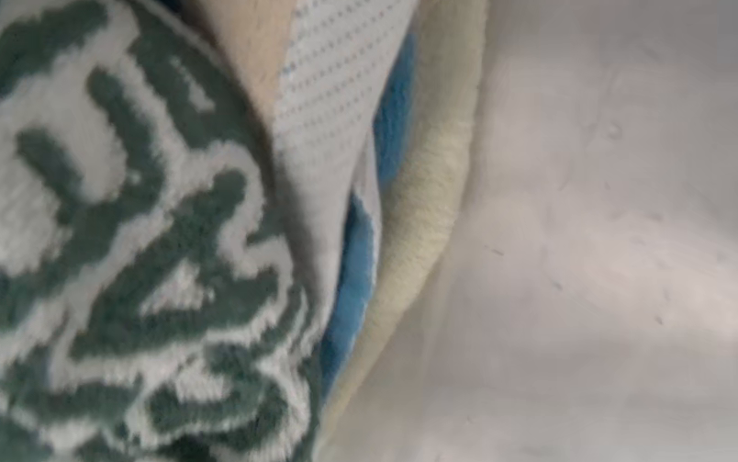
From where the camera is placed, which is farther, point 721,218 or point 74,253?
point 721,218

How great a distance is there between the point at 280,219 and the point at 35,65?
0.140 ft

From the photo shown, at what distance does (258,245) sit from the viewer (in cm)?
10.0

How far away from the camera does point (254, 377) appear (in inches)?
4.31

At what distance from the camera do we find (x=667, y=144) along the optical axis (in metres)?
0.12

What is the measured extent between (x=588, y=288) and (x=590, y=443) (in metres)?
0.04

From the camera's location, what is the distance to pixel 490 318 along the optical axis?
170 mm

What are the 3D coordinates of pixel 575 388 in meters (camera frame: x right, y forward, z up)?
(0.051, 0.157, -0.036)

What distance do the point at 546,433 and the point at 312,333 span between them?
0.270 feet

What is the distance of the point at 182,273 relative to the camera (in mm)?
94

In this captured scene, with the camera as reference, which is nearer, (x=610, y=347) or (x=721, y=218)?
(x=721, y=218)

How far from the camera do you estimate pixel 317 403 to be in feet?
0.42

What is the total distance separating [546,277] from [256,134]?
0.09m

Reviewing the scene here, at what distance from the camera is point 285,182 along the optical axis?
0.10m

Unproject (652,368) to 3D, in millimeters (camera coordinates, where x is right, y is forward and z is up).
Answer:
(62, 141, -28)

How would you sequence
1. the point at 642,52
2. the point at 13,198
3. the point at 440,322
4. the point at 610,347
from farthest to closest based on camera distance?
the point at 440,322, the point at 610,347, the point at 642,52, the point at 13,198

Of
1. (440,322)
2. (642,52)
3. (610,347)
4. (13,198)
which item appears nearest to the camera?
(13,198)

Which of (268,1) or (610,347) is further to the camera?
(610,347)

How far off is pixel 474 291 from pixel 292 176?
0.08 meters

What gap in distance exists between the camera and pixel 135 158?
0.09 metres

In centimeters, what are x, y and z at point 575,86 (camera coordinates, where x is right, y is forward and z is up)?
(4.3, 13.2, 2.9)

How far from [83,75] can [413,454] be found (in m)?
0.17

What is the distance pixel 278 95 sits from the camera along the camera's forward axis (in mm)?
95
